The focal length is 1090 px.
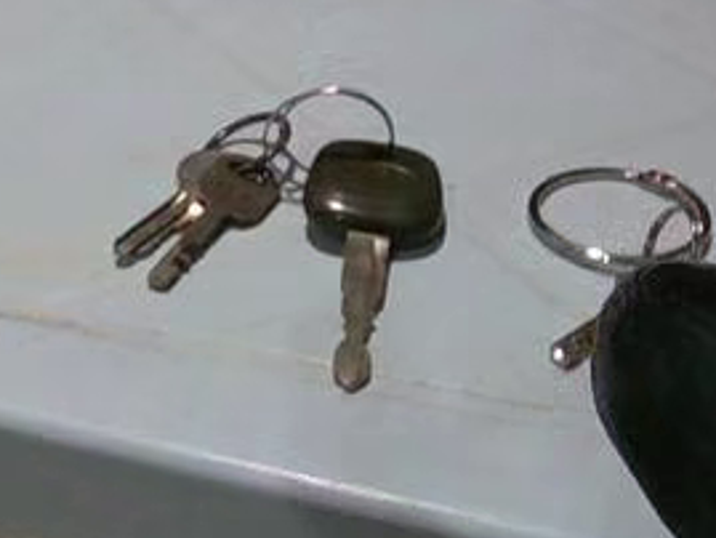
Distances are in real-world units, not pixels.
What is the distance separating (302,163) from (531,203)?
0.194ft

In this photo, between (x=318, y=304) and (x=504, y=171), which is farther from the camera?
(x=504, y=171)

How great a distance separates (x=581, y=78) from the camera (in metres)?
0.33

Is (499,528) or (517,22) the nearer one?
(499,528)

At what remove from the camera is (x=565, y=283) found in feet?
0.83

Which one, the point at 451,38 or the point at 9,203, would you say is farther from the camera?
the point at 451,38

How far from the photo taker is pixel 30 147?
0.969 feet

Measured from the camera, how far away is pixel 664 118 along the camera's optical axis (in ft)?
1.02

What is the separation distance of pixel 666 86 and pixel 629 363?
0.787 ft

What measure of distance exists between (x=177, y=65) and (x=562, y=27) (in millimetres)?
125

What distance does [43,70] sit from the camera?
0.33 m

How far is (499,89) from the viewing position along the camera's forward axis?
0.32 meters

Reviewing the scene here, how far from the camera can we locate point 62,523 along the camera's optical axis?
22.5 cm

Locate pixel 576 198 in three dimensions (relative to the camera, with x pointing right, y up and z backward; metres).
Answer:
(0.054, 0.018, -0.278)

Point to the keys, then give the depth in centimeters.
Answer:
[379,198], 25.9 centimeters

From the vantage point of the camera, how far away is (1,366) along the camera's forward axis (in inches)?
8.90

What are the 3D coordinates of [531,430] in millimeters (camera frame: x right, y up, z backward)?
(33, -31, -216)

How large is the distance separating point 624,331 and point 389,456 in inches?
4.38
